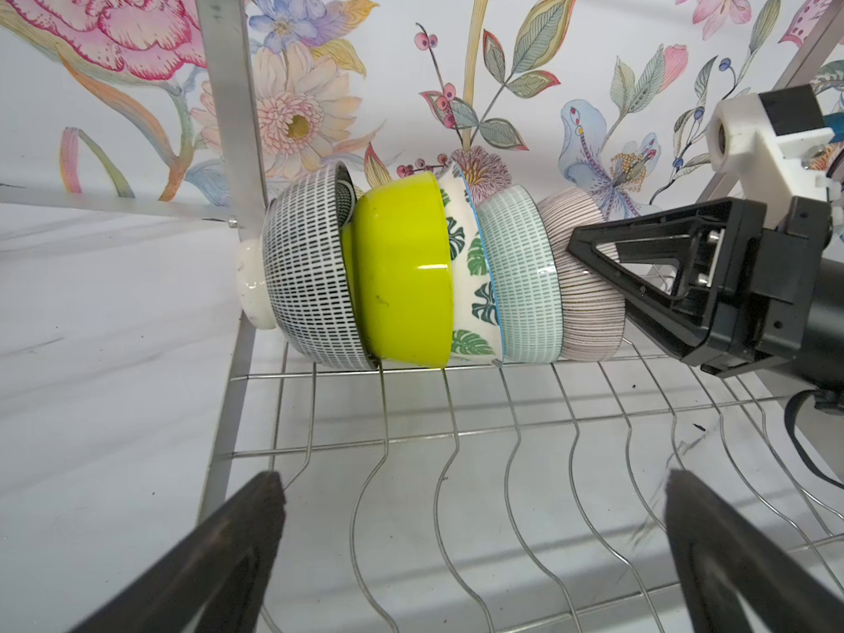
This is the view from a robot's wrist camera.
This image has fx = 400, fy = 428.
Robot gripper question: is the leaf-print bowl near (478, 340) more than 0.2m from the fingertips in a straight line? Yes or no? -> No.
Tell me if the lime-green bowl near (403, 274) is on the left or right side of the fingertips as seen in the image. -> Left.
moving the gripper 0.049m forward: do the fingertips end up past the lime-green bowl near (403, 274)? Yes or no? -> No.
